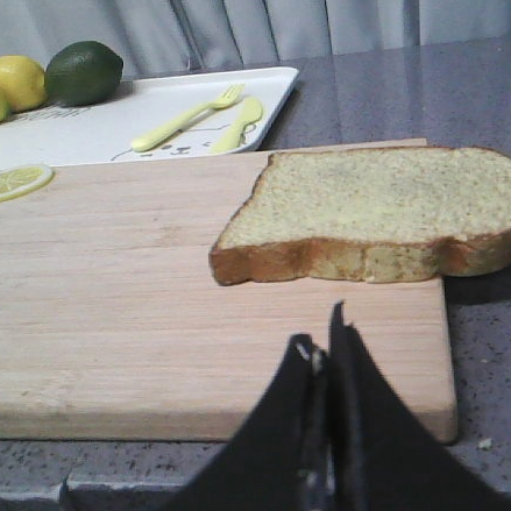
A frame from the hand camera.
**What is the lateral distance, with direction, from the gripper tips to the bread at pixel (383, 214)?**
Looks like 2.8 cm to the right.

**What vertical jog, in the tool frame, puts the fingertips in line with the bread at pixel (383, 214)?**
The TCP, moving up or down in the gripper's frame to center on the bread at pixel (383, 214), needs to go 2.2 cm down.

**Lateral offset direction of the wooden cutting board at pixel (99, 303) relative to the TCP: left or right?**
left

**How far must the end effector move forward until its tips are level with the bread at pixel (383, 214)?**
Something like 15.4 cm.

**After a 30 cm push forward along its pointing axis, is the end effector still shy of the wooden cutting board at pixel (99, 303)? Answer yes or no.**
no

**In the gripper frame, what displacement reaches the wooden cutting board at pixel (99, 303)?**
It's 10.2 cm to the left, 5.7 cm down and 13.2 cm forward in the gripper's frame.

